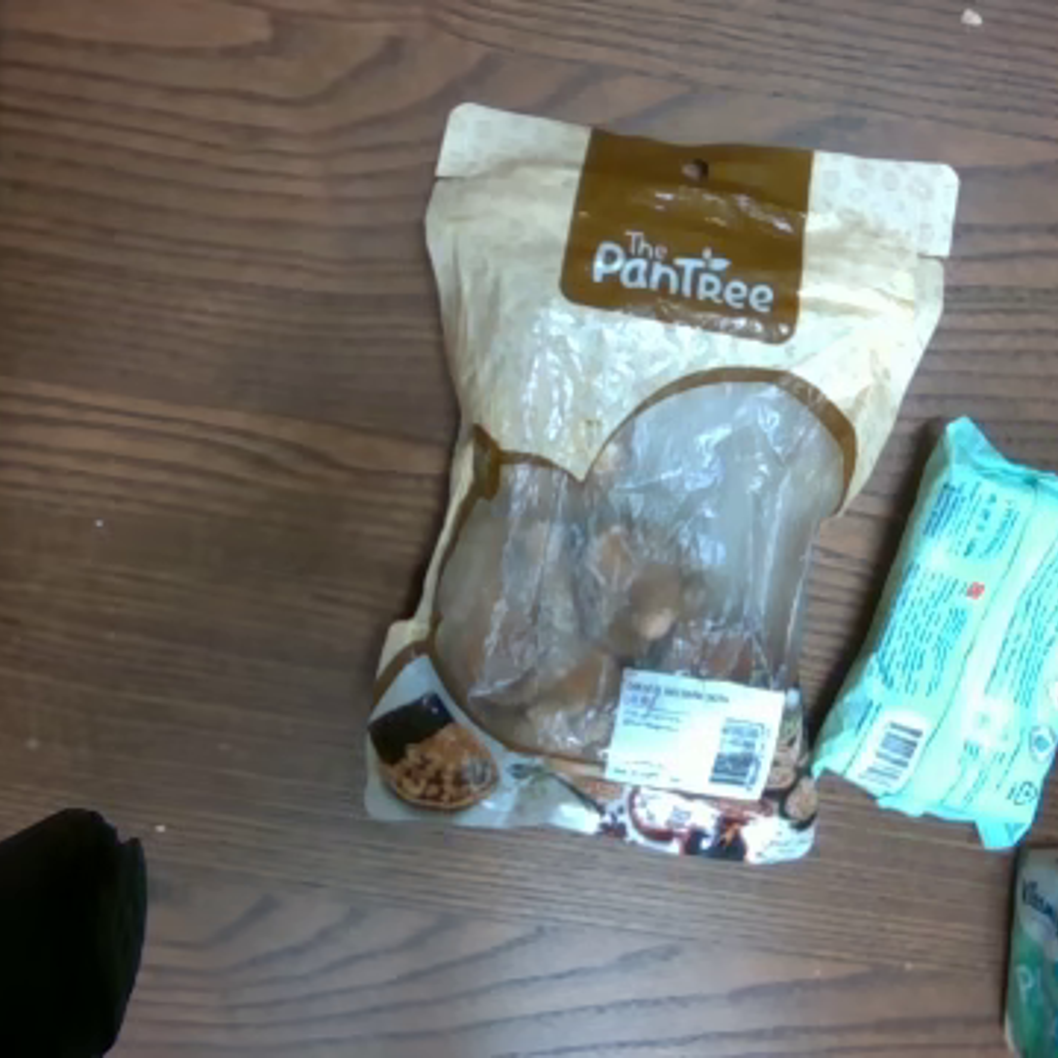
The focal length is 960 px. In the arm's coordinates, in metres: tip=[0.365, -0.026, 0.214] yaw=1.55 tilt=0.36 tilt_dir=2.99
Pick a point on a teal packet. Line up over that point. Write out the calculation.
Teal packet: at (1027, 545)
Spot straight below the gripper: (555, 576)
Gap right in the image ≈ 0.145 m
Gap up in the image ≈ 0.010 m
Image right, in the arm's axes = (cos(yaw), sin(yaw)) = (cos(1.55), sin(1.55)) = (0.021, 1.000)
Image up, in the arm's axes = (-sin(yaw), cos(yaw)) = (-1.000, 0.021)
Move = gap right × image right + gap up × image up = 0.145 × (0.021, 1.000) + 0.010 × (-1.000, 0.021) = (-0.007, 0.145) m
Goal = tip + move = (0.365, -0.026) + (-0.007, 0.145) = (0.358, 0.119) m
Length of the move = √((-0.007)² + 0.145²) = 0.145 m
Lined up before the move (within 0.02 m)? 0.145 ≥ 0.02, so no
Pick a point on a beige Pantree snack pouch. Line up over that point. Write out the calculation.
Beige Pantree snack pouch: at (692, 289)
Spot straight below the gripper: (555, 576)
Gap right in the image ≈ 0.040 m
Gap up in the image ≈ 0.085 m
Image right, in the arm's axes = (cos(yaw), sin(yaw)) = (cos(1.55), sin(1.55)) = (0.021, 1.000)
Image up, in the arm's axes = (-sin(yaw), cos(yaw)) = (-1.000, 0.021)
Move = gap right × image right + gap up × image up = 0.040 × (0.021, 1.000) + 0.085 × (-1.000, 0.021) = (-0.084, 0.042) m
Goal = tip + move = (0.365, -0.026) + (-0.084, 0.042) = (0.281, 0.016) m
Length of the move = √((-0.084)² + 0.042²) = 0.094 m
Lined up before the move (within 0.02 m)? 0.094 ≥ 0.02, so no
